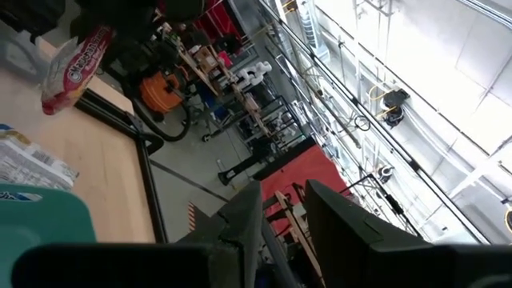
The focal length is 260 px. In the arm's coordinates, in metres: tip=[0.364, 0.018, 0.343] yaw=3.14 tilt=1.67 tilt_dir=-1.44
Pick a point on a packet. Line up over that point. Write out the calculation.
Packet: pixel (77, 58)
Spot straight below the gripper: below the picture
Error right in the picture: about -0.214 m
Error up in the picture: about 0.251 m
Picture right, in the arm's axes = (cos(yaw), sin(yaw)) = (cos(3.14), sin(3.14)) = (-1.000, 0.002)
Picture up, in the arm's axes = (-sin(yaw), cos(yaw)) = (-0.002, -1.000)
Move = error right * picture right + error up * picture up = -0.214 * (-1.000, 0.002) + 0.251 * (-0.002, -1.000) = (0.213, -0.251) m
Goal = tip + move = (0.364, 0.018) + (0.213, -0.251) = (0.577, -0.233) m
Length of the move = sqrt(0.213^2 + (-0.251)^2) = 0.329 m
Lined up to begin with (within 0.02 m)? 0.329 >= 0.02, so no
